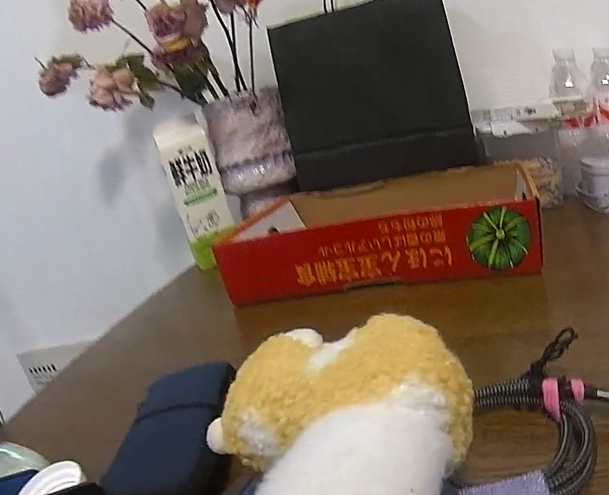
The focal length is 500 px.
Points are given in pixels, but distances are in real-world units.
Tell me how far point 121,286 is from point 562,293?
2.954 ft

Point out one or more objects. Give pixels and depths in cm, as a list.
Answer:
- plush toy [347, 463]: 10.7 cm

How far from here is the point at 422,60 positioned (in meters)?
0.613

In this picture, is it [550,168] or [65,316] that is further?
[65,316]

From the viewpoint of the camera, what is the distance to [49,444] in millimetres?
354

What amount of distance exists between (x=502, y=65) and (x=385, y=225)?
41.6cm

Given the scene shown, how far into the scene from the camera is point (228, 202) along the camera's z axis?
31.20 inches

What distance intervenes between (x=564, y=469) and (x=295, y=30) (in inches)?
25.46

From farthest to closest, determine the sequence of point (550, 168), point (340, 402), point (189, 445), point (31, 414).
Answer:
point (550, 168)
point (31, 414)
point (189, 445)
point (340, 402)

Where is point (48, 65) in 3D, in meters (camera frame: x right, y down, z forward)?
(-0.408, -0.317, 0.696)

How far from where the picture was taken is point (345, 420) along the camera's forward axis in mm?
123

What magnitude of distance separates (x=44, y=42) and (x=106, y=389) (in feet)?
2.781

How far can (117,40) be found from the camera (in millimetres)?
861

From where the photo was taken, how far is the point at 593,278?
1.261 feet

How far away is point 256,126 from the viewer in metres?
0.710

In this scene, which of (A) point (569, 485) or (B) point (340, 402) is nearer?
(B) point (340, 402)

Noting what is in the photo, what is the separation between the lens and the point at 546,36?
0.647 metres

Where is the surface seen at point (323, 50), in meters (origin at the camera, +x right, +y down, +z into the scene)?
(0.021, -0.280, 0.662)
